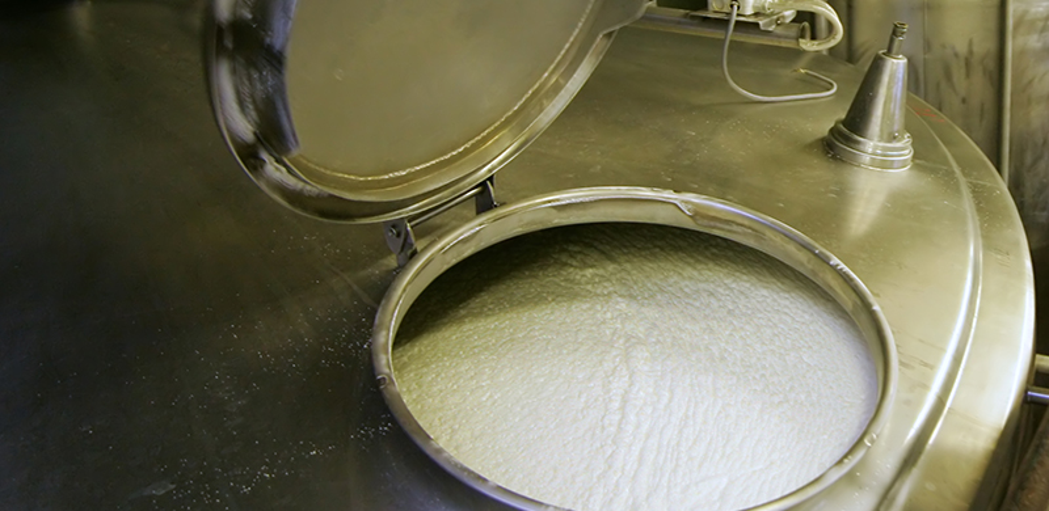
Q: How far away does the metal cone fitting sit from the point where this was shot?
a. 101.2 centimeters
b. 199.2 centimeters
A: a.
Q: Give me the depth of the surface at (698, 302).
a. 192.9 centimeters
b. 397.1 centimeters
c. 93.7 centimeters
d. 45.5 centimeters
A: c.
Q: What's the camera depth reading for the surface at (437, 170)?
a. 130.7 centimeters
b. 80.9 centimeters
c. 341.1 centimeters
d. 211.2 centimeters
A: b.
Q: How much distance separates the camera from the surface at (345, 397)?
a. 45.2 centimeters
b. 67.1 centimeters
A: b.
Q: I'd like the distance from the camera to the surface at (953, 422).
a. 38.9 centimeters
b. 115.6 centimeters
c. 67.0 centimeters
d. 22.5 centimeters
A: c.
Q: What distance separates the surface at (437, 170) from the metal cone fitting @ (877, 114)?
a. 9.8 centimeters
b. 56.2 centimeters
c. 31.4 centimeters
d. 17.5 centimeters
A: b.
